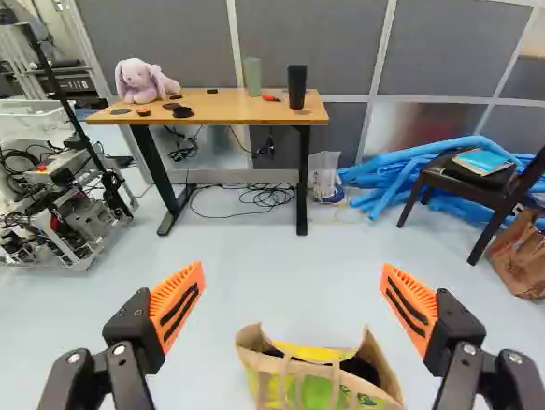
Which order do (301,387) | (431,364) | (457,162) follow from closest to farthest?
(431,364)
(301,387)
(457,162)

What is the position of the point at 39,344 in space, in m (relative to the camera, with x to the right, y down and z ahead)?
(-0.984, 0.587, 0.949)

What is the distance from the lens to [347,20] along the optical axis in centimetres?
119.1

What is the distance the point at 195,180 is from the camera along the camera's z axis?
6.169ft

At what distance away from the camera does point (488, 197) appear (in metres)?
0.97

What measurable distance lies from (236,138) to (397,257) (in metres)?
1.32

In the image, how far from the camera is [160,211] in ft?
5.39

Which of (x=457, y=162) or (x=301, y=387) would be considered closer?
(x=301, y=387)

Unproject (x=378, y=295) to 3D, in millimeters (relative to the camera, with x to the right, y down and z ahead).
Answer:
(519, 443, 1028)

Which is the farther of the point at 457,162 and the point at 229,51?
the point at 229,51

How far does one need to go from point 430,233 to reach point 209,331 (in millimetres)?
1384

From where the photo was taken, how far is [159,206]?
1689 millimetres

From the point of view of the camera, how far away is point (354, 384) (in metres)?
0.54

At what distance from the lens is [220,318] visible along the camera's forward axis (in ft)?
3.27

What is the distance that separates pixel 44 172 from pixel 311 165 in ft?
4.50

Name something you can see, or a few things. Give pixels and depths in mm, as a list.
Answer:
- green cup [253, 77]: 1202 mm
- wooden-topped table [237, 104]: 1145 mm
- plush rabbit [138, 81]: 1124 mm
- black cup [297, 86]: 993 mm

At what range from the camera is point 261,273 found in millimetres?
1170

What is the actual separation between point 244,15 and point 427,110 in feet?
4.05
